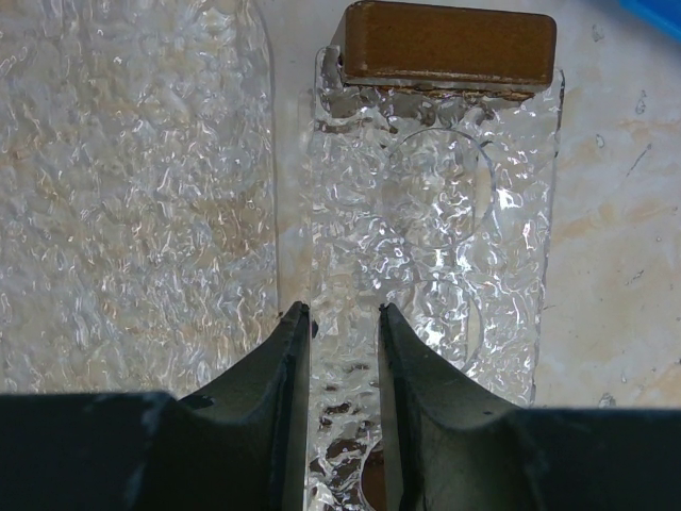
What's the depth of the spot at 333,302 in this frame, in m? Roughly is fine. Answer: 0.14m.
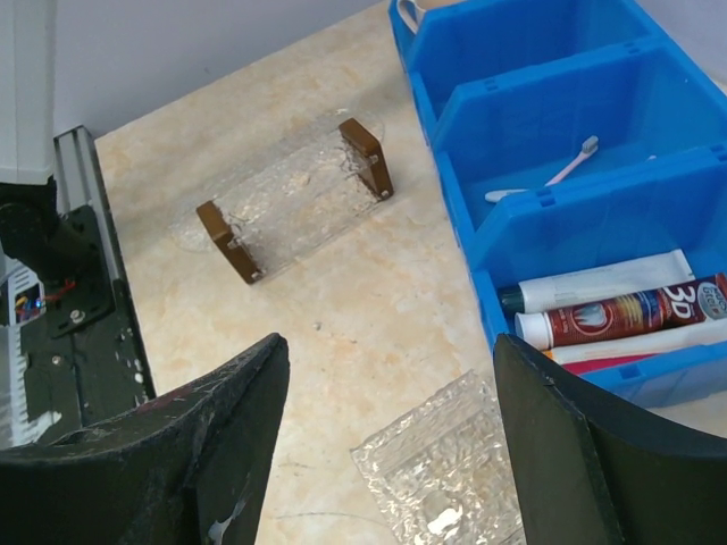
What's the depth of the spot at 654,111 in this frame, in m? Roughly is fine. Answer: 0.46m.
